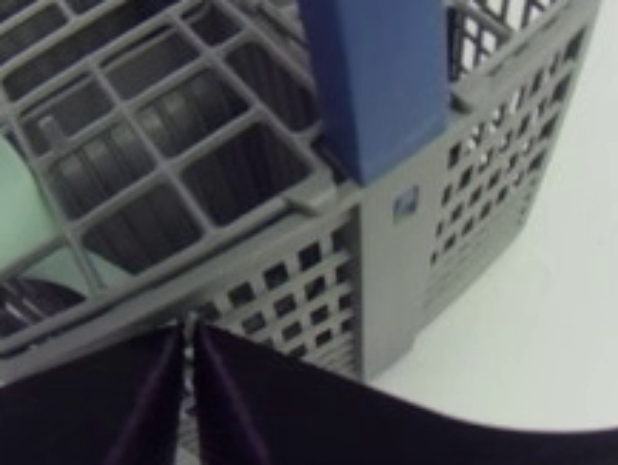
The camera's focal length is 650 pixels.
Q: depth from camera for the point at [303, 340]
In cm, please. A rough figure will do. Use a full sentence.
A: The point at [303, 340] has a depth from the camera of 14 cm.
Q: Is the point at [220, 366] less than 6 cm from the camera? Write 1 for yes and 0 for no.
A: 0
Q: Tell me the distance from the camera to the point at [542, 78]. In cm, please. A rough figure will do. Use a full sentence.
A: In camera coordinates, the point at [542, 78] has a depth of 13 cm.
Q: Find the distance between the point at [388, 161] and the point at [46, 406]. In cm, please. A rough figure will do. Use a full sentence.
A: The segment joining the point at [388, 161] and the point at [46, 406] has a length of 6 cm.
Q: depth check: the point at [388, 161] vs the point at [590, 366], which is farther
Use a full sentence.
A: Seen from the camera, of the point at [388, 161] and the point at [590, 366] the further one is the point at [590, 366].
Q: Order the point at [553, 186] and the point at [46, 406] by distance to the camera: which is closest? Use a full sentence.
A: In the comparison between the point at [553, 186] and the point at [46, 406], the closer to the camera is the point at [46, 406].
